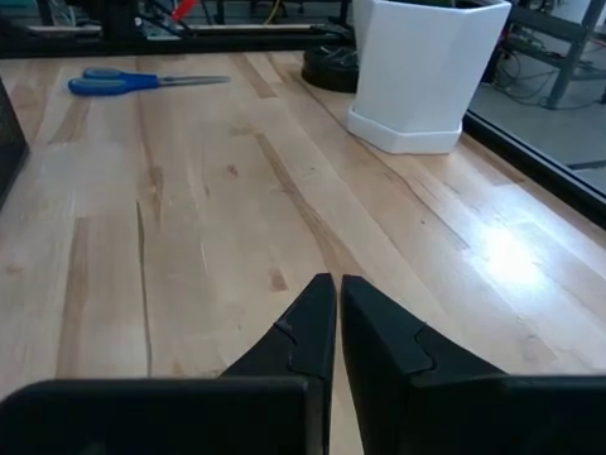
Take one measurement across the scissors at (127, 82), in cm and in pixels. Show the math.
Physical span ≈ 19.0 cm
Edge pixels: (68, 82), (227, 82)
Apparent span = 227 - 68 = 159 px
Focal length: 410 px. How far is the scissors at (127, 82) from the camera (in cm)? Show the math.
Distance = focal length × physical span / apparent span = 410 × 19.0 / 159 = 49.0 cm
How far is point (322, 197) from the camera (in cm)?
34.4
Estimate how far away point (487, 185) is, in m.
0.380
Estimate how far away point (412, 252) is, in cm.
29.5
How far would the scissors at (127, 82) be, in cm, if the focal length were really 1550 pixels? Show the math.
Distance = focal length × physical span / apparent span = 1550 × 19.0 / 159 = 185.2 cm
